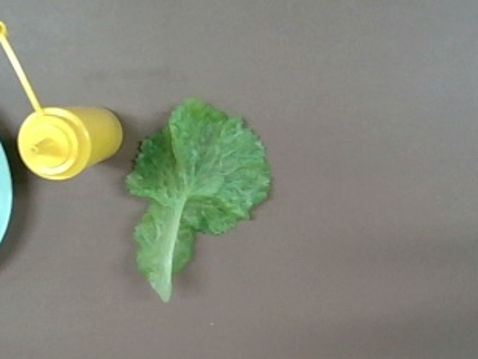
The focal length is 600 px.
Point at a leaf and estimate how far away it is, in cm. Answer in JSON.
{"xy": [200, 170], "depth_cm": 52.1}
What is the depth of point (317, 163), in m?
0.541
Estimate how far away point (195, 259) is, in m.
0.560
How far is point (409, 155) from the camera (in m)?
0.542
